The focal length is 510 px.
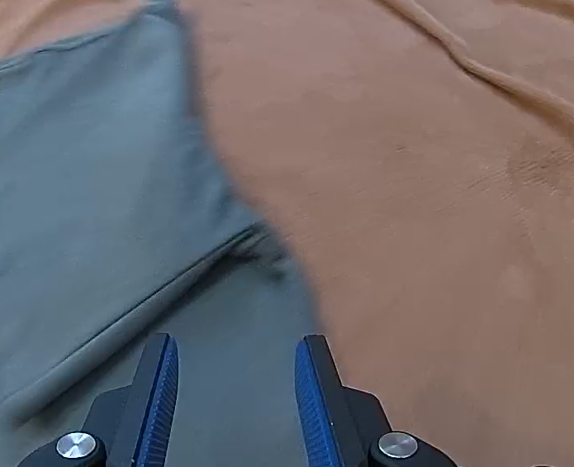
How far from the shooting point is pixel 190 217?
259 mm

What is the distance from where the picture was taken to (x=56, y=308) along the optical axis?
24.4cm

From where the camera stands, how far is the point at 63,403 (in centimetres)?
22.2

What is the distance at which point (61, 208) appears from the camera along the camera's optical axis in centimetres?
28.3

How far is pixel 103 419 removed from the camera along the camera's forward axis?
3.45 inches

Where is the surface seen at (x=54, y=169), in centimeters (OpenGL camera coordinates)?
(-14.5, 4.0, -30.5)

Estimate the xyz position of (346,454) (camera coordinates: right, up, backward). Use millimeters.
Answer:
(10, -36, -81)

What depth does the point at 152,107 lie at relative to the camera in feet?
1.036

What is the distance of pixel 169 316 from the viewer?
0.790 ft

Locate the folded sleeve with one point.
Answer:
[119, 240]

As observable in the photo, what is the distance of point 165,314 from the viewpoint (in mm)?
241
